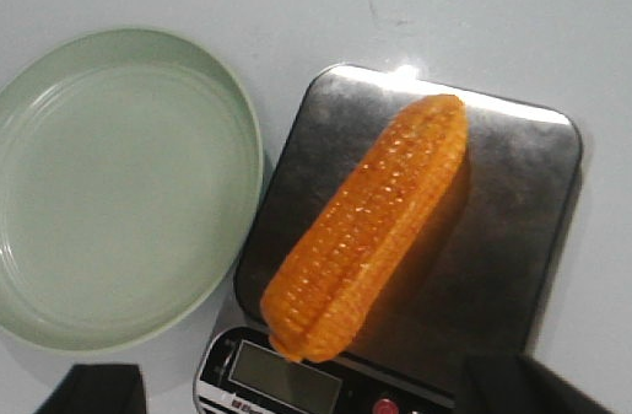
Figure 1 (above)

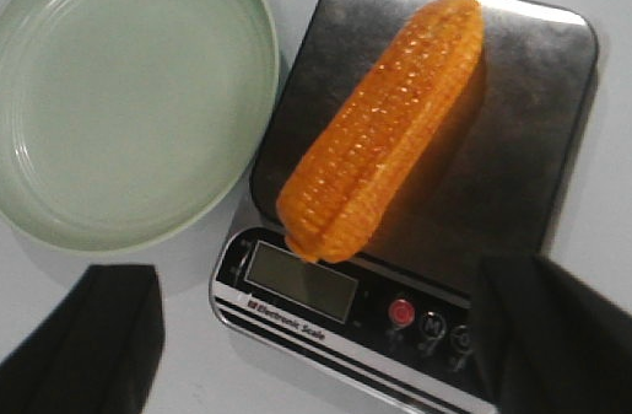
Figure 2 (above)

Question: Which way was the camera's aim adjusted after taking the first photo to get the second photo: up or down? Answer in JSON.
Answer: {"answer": "down"}

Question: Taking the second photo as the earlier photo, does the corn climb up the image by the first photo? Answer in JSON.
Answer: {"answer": "no"}

